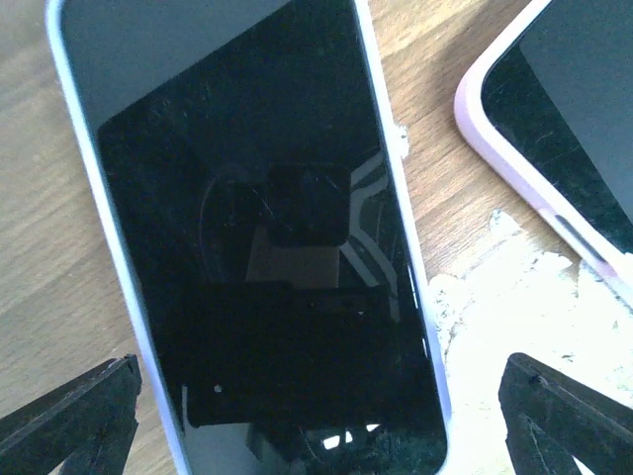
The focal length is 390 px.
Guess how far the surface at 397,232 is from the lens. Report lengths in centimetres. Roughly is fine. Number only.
10

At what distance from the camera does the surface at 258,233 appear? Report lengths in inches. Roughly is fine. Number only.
4

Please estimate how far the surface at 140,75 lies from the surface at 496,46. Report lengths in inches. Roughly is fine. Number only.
4

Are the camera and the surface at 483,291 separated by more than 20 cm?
No.

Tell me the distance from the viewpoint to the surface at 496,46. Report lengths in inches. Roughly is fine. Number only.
4

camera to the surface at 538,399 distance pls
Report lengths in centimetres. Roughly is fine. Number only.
8

